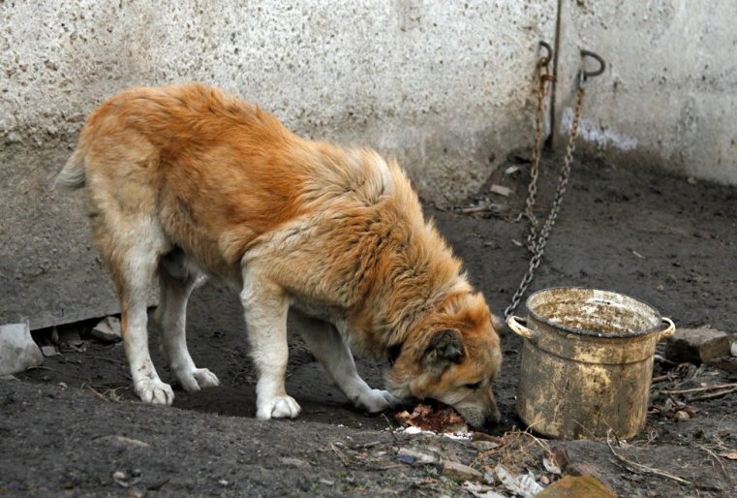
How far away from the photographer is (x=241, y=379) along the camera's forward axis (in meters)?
6.96

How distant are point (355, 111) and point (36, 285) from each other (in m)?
3.00

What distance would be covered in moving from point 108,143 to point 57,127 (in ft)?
3.18

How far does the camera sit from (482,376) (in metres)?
5.77

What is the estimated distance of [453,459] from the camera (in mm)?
4805

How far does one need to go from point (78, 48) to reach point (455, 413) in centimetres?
348

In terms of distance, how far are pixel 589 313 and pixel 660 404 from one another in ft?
2.39

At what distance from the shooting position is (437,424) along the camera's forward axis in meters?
5.84

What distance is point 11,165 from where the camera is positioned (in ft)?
22.0

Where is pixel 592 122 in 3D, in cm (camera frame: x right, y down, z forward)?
(224, -127, 1020)

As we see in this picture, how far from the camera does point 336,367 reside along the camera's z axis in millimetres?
6336

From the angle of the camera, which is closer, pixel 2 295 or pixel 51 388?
pixel 51 388

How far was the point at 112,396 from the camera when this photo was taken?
237 inches

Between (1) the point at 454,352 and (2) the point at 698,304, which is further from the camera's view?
(2) the point at 698,304

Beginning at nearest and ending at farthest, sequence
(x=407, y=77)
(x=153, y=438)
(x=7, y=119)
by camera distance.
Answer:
(x=153, y=438) → (x=7, y=119) → (x=407, y=77)

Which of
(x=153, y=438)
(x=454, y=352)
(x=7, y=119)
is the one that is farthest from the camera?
(x=7, y=119)

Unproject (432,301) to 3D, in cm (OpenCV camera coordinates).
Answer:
(36, 30, 573)

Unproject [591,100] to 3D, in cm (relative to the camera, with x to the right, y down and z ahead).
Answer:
(222, -148, 1014)

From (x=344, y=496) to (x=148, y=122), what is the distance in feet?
9.21

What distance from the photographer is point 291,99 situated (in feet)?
26.3

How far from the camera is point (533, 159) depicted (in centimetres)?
963

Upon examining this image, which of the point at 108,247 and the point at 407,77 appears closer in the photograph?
the point at 108,247

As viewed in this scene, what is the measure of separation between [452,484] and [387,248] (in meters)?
1.57
